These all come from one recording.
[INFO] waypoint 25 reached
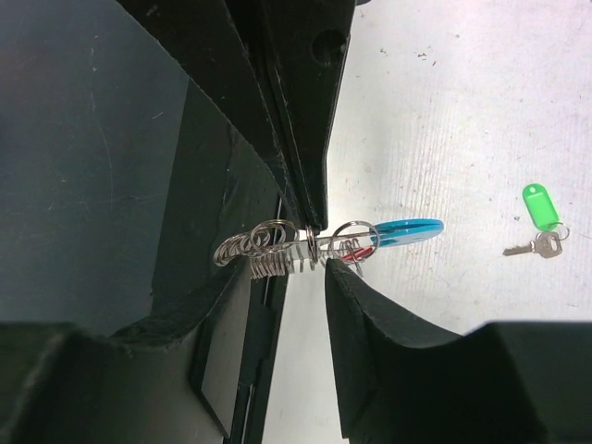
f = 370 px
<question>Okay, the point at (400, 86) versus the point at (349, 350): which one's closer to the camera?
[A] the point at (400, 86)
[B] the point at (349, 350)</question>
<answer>B</answer>
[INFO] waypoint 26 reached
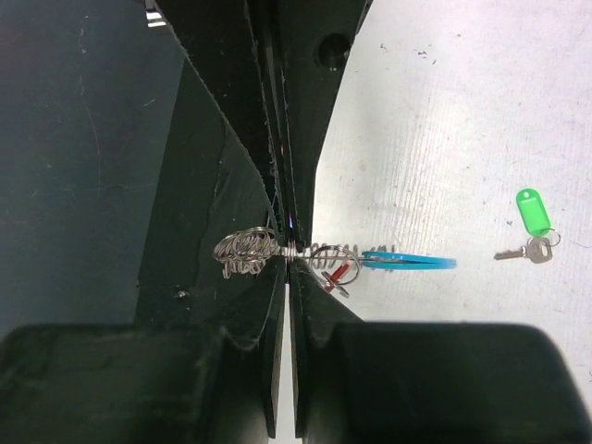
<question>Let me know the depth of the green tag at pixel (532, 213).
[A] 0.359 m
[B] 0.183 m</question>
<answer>A</answer>
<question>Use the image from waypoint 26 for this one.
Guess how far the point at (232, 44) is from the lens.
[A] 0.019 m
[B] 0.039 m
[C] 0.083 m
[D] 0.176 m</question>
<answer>C</answer>
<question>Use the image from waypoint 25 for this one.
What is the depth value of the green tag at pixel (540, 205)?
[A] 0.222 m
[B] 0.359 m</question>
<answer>B</answer>
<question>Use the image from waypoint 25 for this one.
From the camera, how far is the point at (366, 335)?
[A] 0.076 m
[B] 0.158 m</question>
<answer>A</answer>
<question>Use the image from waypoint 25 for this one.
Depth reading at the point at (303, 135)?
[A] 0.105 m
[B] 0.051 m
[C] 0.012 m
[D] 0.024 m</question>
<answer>A</answer>
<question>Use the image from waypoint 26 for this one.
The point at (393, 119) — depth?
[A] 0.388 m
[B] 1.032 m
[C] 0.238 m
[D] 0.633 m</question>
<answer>A</answer>
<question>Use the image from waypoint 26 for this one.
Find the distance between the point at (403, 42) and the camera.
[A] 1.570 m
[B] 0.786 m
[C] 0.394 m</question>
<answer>C</answer>
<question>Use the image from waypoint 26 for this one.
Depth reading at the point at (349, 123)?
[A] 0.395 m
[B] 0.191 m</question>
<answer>A</answer>
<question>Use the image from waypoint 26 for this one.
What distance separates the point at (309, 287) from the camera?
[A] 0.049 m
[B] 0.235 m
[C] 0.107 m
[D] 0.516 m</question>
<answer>C</answer>
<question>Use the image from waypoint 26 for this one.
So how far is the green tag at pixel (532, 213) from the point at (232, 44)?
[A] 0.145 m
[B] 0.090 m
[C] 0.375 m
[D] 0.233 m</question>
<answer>C</answer>
